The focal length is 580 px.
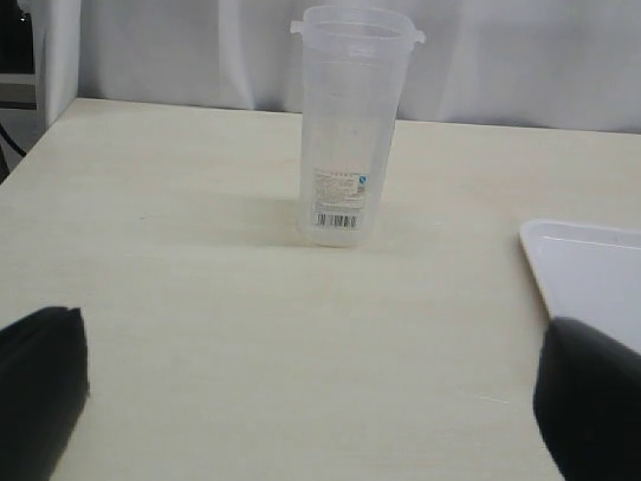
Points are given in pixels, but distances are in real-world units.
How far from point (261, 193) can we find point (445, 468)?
292 millimetres

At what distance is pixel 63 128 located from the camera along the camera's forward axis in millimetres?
595

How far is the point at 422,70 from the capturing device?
2.132 feet

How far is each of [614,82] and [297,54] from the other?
1.187 feet

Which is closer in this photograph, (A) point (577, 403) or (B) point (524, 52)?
(A) point (577, 403)

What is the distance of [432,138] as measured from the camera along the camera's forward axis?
64.7 cm

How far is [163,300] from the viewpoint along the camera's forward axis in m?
0.396

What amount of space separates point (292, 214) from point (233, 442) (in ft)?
0.743

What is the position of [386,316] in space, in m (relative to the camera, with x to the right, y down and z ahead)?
(0.045, 0.052, 0.400)

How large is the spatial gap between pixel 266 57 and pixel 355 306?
0.350 metres

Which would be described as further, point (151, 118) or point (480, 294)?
point (151, 118)

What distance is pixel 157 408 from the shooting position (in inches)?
12.83

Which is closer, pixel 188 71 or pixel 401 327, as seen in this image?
pixel 401 327

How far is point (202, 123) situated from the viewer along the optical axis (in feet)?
2.072

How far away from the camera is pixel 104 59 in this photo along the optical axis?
63.6 centimetres

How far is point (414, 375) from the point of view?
1.180 ft

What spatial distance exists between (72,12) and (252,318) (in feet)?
1.329

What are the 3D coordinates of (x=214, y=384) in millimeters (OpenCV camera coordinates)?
(-62, 84, 342)

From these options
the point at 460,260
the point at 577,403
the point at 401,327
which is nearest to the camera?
the point at 577,403

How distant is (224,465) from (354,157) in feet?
0.726

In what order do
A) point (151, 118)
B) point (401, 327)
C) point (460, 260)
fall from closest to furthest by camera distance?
point (401, 327) < point (460, 260) < point (151, 118)

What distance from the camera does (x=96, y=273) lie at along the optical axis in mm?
413

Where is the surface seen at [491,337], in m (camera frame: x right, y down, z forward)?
(0.114, 0.065, 0.392)
